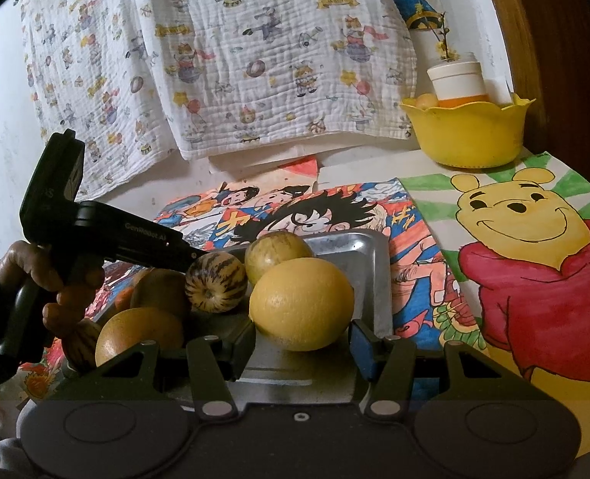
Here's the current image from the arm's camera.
farther item, the large yellow fruit at <301, 303> vs the yellow bowl at <467, 134>: the yellow bowl
the metal tray at <360, 249> observed depth: 25.0 cm
the bench at <355, 165> z distance from camera: 49.8 cm
less depth (the printed cloth at <229, 69> vs pixel <89, 152>): the printed cloth at <229, 69>
pixel <253, 191> or pixel <355, 93> farther away: pixel <253, 191>
depth of pixel <429, 303>: 15.5 cm
dist the yellow bowl at <467, 134> to the bench at <355, 165>: 22.9 cm
